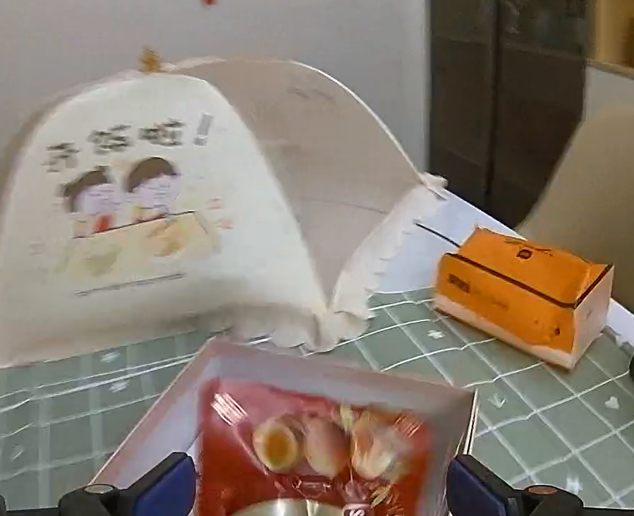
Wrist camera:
Q1. What depth would a depth sensor at the camera report for the orange tissue box at (523, 292)?
A1. 43.2 centimetres

Q2. Could you check which is nearer to the camera, pixel (425, 403) or pixel (63, 247)?
A2. pixel (425, 403)

Q3. Determine whether the open pink box at (441, 402) is located at a distance greater than 20 centimetres from the camera. Yes or no?
A3. yes

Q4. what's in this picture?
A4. A table with a green checked cloth holds a cream food cover with cartoon children on it, an orange and white package, and an open box with a red food packet, with two gripper tips at the bottom edge.

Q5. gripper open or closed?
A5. Open

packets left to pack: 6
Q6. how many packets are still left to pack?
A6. 6 packets

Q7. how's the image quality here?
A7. The scene is adequately lit but somewhat soft and blurry, especially on the red packet.

Q8. what is distance of pixel (208, 38) to the camera
A8. 172.1 centimetres

